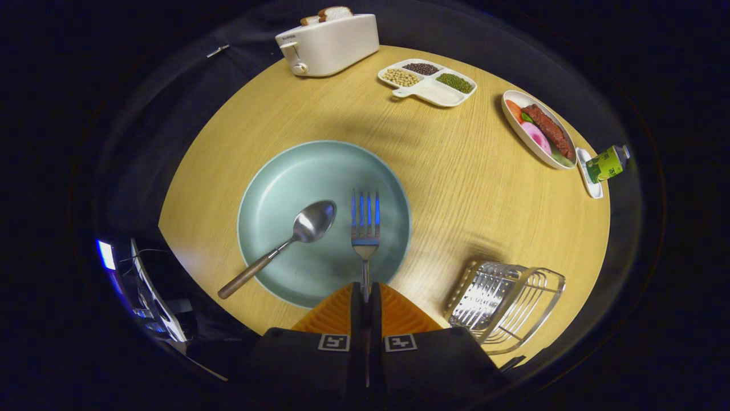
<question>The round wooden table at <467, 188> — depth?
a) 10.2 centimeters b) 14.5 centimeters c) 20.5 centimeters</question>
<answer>c</answer>
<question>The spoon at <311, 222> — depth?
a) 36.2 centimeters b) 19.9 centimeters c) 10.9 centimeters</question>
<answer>b</answer>
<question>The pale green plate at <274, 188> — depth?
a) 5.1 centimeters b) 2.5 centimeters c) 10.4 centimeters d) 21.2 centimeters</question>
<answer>d</answer>
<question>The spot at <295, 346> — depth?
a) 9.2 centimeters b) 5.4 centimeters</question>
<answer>b</answer>
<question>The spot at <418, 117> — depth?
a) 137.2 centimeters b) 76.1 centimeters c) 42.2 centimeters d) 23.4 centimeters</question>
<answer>d</answer>
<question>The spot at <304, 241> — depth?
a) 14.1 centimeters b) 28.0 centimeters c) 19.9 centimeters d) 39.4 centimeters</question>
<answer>c</answer>
